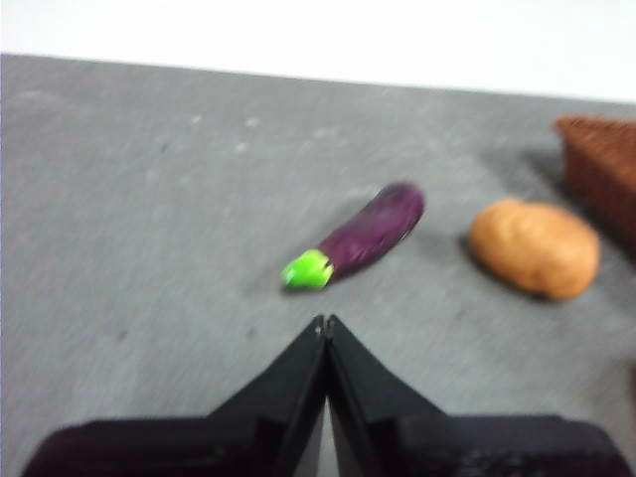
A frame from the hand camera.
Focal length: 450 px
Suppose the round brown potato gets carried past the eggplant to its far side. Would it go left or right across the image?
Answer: Left
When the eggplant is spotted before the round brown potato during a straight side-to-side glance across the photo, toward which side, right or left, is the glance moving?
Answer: Right
